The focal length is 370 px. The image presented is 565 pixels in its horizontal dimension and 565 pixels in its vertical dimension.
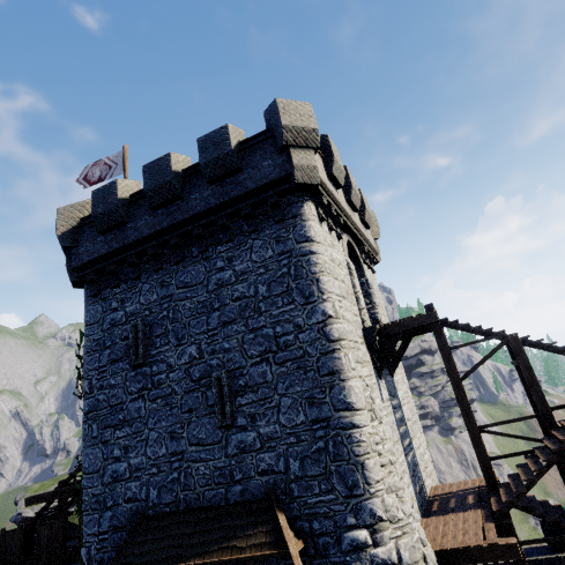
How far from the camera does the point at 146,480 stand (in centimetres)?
1227

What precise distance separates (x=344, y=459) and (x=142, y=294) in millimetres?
8895

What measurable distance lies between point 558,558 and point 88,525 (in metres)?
15.5

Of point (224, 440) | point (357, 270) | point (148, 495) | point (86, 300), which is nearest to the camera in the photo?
point (224, 440)

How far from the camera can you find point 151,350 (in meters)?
13.3

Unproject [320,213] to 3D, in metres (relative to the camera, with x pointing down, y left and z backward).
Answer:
(-2.40, -1.31, -12.34)

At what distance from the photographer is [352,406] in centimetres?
998

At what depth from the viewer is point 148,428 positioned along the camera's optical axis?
498 inches

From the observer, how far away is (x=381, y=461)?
389 inches

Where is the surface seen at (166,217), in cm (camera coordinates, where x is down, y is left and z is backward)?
(-241, 415, -1366)

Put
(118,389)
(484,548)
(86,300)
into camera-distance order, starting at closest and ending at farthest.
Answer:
(484,548), (118,389), (86,300)

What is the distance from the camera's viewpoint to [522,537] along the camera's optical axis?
2732 inches

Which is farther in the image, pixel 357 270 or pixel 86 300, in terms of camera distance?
pixel 357 270

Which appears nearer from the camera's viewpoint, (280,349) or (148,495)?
(280,349)

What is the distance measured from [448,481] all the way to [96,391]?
8598 cm

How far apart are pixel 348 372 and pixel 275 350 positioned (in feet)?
7.40

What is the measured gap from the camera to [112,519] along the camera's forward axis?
1251cm

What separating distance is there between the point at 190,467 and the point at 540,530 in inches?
3524

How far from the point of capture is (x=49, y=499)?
17.7 m

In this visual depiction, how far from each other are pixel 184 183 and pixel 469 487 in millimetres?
15212

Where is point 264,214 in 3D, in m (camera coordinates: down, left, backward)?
(-2.34, 0.60, -12.41)

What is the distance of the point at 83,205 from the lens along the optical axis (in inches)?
634

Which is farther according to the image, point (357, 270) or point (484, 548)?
point (357, 270)
